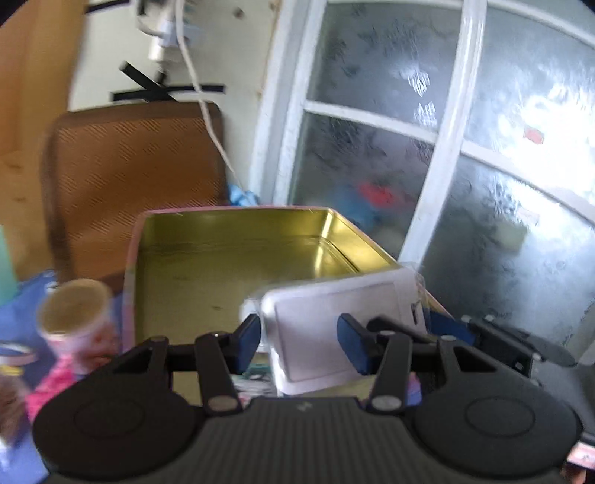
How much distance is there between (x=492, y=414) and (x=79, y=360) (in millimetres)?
280

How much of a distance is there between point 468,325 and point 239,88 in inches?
23.20

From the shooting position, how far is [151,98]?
369 millimetres

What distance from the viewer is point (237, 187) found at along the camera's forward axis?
2.011 ft

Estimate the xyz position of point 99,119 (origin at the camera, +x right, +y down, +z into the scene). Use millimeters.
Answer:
(-320, -212, 305)

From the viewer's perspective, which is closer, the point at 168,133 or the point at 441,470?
the point at 441,470

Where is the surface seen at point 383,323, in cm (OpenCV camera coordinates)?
(4.3, 3.7, 14.2)

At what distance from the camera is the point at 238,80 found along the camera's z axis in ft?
1.621

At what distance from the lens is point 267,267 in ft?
1.308

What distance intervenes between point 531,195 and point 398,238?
271 millimetres

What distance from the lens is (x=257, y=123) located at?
58.6 centimetres

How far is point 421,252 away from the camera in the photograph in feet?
1.438

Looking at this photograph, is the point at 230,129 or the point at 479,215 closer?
the point at 479,215

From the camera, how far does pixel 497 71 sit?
0.270m

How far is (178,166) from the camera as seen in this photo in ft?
1.490

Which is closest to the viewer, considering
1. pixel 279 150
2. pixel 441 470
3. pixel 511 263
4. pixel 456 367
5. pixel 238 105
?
pixel 441 470

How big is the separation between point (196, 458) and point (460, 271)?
46.9 cm

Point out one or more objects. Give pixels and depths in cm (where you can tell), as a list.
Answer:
- open gold tin [231,268]: 37.7 cm
- brown board [134,175]: 39.1 cm
- blue patterned cloth [22,317]
- white-framed frosted glass door [446,149]
- paper cup [76,317]: 18.0 cm
